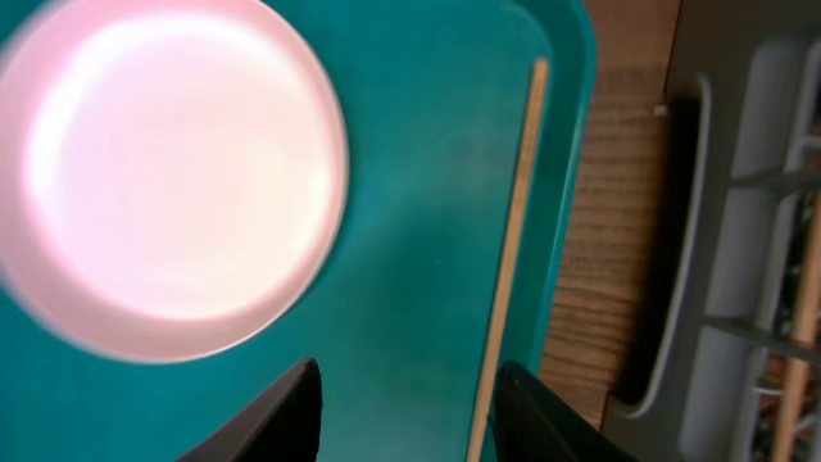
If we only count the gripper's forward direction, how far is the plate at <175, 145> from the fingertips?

13.9cm ahead.

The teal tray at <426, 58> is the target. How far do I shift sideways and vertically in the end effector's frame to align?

It's 0.9cm right and 6.3cm up.

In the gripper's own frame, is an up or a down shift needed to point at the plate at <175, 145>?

The gripper should go up.

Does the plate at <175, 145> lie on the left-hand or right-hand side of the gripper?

Left, no doubt.

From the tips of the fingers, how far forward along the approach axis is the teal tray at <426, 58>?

About 15.5cm along the axis.

